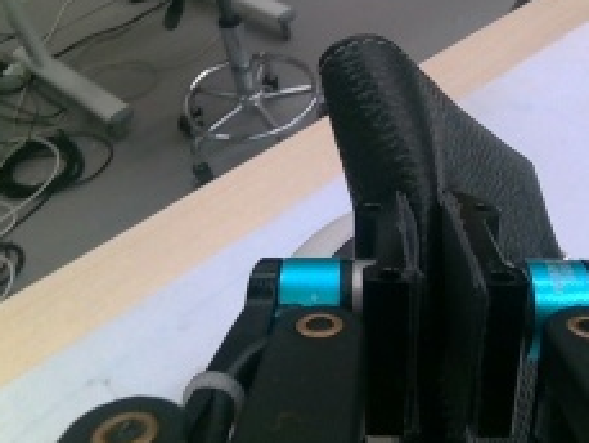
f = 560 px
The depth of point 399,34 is 1630 millimeters.
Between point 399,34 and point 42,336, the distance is 1494 millimeters.
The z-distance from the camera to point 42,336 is 350 millimeters.
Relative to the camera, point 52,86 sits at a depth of 1606 millimeters.
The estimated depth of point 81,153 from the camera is 1452 millimeters.
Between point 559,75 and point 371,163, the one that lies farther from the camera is point 559,75.
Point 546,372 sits 71 millimeters from the camera.
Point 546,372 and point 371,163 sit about 58 millimeters from each other.
